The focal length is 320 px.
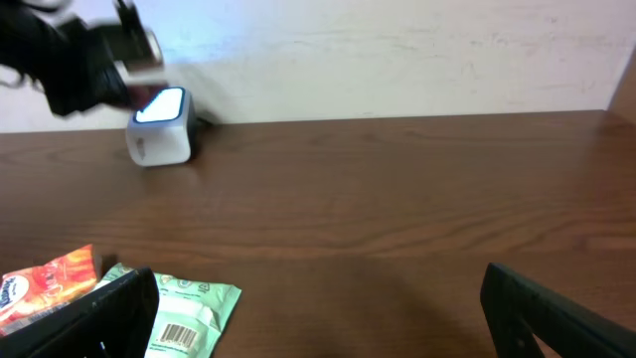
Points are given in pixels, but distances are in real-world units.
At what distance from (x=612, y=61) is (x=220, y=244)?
2.359 feet

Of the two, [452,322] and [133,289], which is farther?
[452,322]

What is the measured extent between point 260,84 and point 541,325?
56.7 cm

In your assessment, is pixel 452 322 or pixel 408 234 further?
pixel 408 234

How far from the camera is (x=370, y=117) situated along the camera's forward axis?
61.4 centimetres

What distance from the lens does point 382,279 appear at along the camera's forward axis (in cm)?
29.6

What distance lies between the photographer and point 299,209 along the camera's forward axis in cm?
38.8

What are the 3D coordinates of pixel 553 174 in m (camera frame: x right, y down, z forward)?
(0.321, -0.004, 0.431)

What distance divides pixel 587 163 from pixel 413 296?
37.0 cm

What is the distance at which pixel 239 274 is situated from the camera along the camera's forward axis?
1.007 ft

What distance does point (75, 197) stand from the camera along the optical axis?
16.89 inches

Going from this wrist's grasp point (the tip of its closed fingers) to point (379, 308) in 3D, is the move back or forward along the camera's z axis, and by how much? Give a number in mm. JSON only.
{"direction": "forward", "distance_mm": 176}

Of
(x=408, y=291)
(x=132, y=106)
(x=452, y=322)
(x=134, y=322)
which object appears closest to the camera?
(x=134, y=322)

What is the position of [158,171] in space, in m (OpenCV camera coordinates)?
(-0.233, -0.009, 0.479)

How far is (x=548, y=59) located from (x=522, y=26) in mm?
83

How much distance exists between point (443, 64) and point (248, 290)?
498mm

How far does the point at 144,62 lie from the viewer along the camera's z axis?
1.225 ft

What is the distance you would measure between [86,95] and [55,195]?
17.9cm

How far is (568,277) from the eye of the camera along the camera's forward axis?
0.948ft

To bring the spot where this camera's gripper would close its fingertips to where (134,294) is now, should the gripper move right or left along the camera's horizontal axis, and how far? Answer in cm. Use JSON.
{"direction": "left", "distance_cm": 4.7}

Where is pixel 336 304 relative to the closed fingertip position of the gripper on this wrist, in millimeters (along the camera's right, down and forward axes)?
(18, 74, 180)

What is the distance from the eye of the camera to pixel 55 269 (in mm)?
281

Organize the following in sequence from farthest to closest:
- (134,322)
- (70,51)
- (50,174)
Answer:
(50,174)
(70,51)
(134,322)

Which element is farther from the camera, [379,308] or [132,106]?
[132,106]

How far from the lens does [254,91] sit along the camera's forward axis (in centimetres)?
58.8

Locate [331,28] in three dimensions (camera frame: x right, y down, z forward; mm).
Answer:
(27, -247, 533)

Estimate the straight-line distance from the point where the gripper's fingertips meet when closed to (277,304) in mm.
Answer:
200
